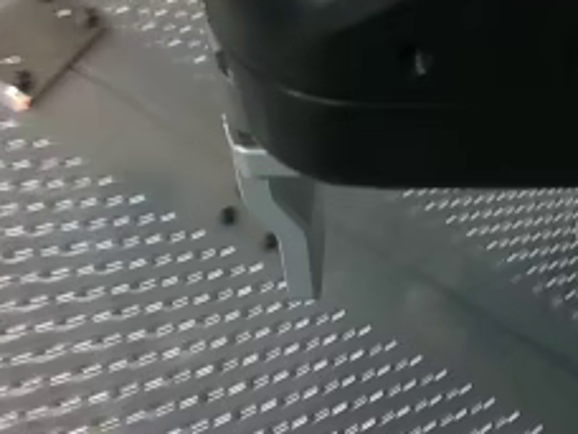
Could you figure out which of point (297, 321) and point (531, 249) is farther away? point (531, 249)
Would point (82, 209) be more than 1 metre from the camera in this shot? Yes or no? no
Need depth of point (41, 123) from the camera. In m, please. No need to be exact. 0.47 metres
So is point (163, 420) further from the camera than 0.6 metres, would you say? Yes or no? no
